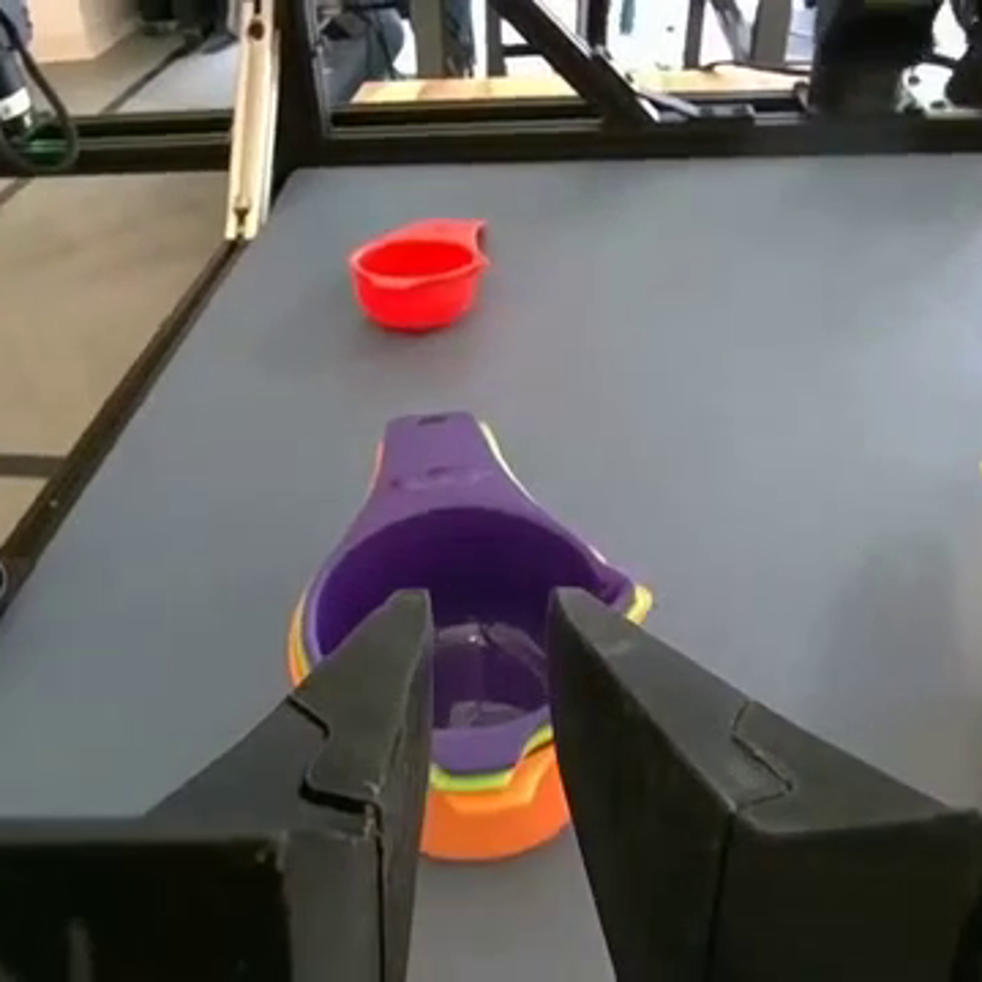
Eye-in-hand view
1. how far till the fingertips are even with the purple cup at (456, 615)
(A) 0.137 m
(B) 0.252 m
(A)
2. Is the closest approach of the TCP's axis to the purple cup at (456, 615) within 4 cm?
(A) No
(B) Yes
(A)
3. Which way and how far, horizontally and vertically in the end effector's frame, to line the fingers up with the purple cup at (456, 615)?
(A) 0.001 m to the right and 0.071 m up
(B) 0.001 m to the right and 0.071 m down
(B)
